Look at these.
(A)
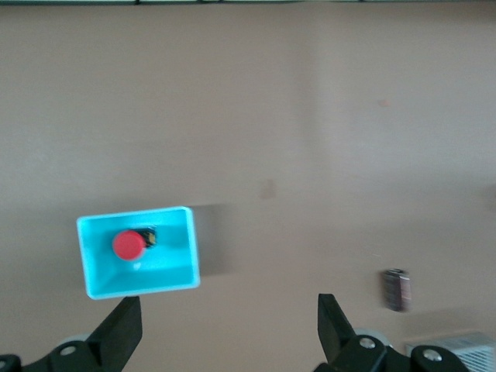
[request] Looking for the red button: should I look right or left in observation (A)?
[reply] left
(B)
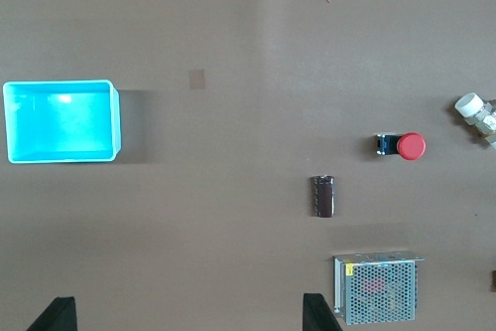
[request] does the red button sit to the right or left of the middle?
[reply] right
